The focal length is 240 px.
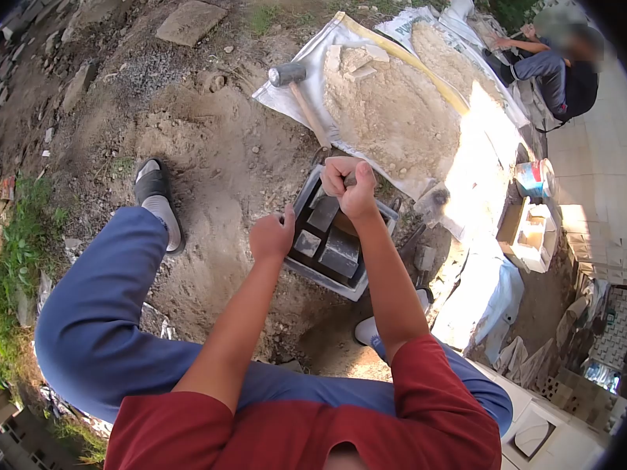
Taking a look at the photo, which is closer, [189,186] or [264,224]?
[264,224]

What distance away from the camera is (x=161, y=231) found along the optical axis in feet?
1.479

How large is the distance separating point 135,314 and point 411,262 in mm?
744

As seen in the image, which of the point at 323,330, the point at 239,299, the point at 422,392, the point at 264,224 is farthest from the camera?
the point at 323,330

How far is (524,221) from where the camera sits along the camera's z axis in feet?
2.362

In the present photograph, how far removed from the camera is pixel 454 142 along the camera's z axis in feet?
2.372

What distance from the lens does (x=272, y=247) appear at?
47.9cm

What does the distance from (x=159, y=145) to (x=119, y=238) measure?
38.5 centimetres

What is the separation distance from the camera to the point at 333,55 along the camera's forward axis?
23.39 inches

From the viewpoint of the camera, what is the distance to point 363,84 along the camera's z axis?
0.630 m

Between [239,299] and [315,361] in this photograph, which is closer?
[239,299]

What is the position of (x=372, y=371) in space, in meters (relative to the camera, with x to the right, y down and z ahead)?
(0.214, 0.476, 0.733)

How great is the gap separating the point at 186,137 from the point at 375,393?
2.658 feet

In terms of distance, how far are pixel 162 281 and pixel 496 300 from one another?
51.51 inches

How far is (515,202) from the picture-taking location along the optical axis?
2.813 feet

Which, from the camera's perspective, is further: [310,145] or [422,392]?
[310,145]

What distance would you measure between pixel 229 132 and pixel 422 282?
75.7cm

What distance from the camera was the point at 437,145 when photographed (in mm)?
719

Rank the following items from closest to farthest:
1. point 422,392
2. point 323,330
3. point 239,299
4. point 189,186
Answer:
point 422,392, point 239,299, point 189,186, point 323,330

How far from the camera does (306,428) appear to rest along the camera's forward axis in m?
0.208

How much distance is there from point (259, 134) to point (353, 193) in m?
0.439

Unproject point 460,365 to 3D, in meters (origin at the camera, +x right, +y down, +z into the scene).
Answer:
(0.340, 0.289, 0.413)

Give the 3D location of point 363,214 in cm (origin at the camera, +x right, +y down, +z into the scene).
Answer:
(7.7, -3.2, 36.7)
